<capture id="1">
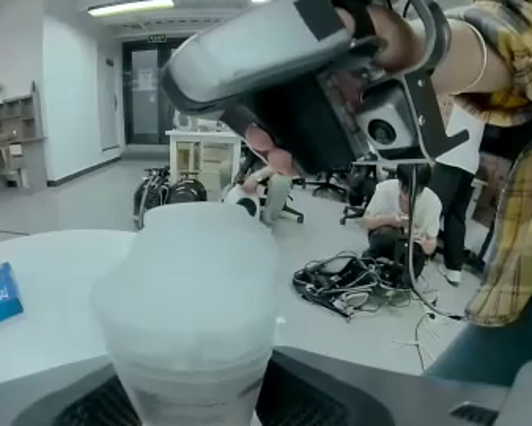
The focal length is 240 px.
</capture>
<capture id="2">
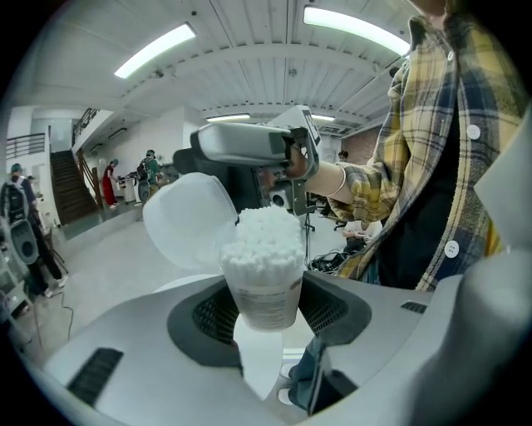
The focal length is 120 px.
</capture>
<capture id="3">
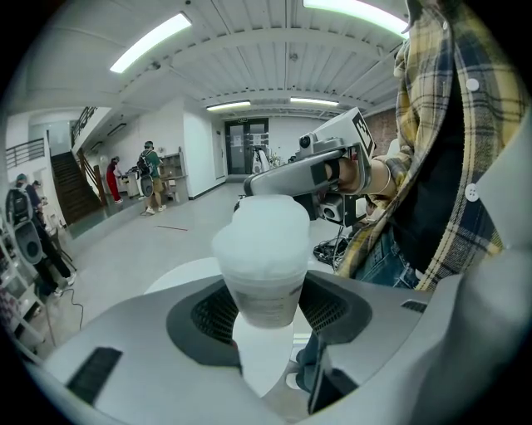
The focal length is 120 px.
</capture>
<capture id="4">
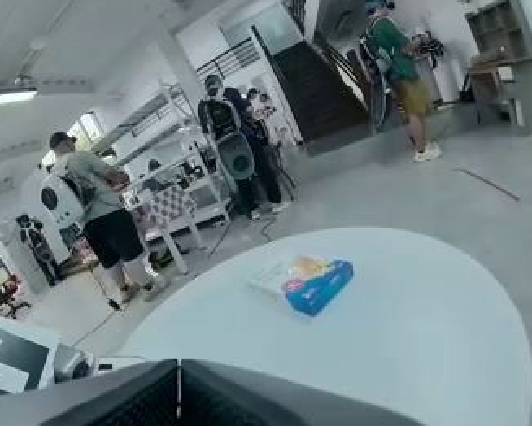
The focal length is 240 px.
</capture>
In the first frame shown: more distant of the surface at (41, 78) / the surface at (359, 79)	The surface at (41, 78)
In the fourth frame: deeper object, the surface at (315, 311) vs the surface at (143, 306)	The surface at (143, 306)
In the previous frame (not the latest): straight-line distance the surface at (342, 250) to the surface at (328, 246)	0.18 metres
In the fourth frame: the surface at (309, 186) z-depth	3.21 metres
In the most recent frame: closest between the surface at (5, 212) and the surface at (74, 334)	The surface at (74, 334)
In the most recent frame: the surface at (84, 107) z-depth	3.22 metres
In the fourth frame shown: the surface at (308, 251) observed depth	0.43 metres
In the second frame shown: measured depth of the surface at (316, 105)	2.51 metres
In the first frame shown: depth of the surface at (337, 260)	1.53 metres
